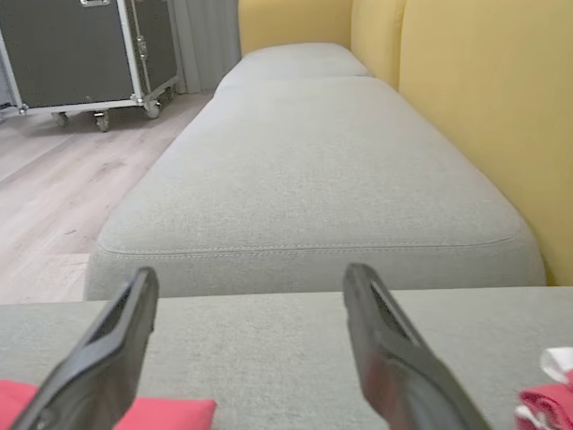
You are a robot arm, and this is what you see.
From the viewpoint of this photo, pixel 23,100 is 2484 mm away.
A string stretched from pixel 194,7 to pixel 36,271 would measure 2738 mm.
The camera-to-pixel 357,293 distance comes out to 99 mm.
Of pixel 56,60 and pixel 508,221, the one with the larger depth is pixel 56,60.
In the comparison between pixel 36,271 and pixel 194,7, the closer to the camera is pixel 36,271.
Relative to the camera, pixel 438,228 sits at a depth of 536 mm.
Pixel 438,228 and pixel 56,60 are 2475 mm apart.
